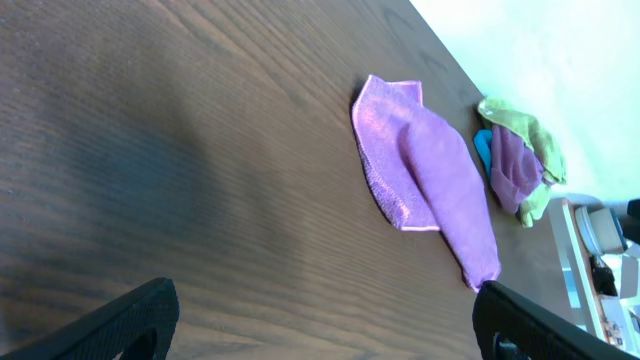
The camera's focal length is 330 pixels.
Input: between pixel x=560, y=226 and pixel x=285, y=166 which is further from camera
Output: Pixel x=560, y=226.
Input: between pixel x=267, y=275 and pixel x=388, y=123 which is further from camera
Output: Pixel x=388, y=123.
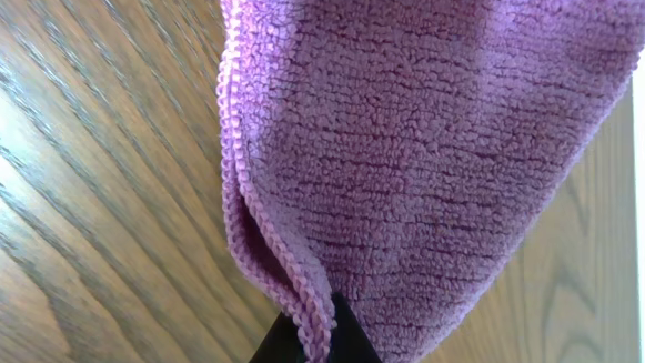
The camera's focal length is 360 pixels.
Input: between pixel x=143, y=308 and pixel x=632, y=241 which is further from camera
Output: Pixel x=632, y=241.
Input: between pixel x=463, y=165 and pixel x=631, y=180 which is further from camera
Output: Pixel x=631, y=180.
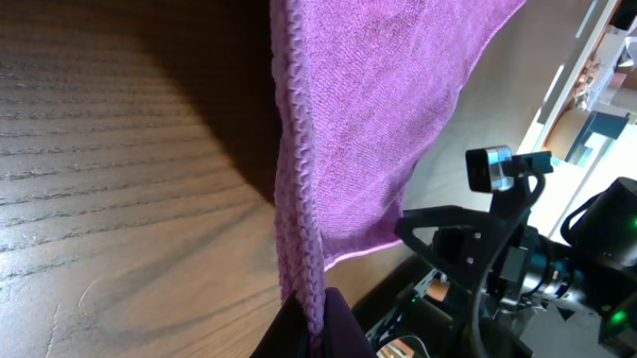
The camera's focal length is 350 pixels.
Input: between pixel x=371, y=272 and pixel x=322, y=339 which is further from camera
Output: Pixel x=371, y=272.
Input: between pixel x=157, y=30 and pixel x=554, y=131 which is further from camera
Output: Pixel x=554, y=131.
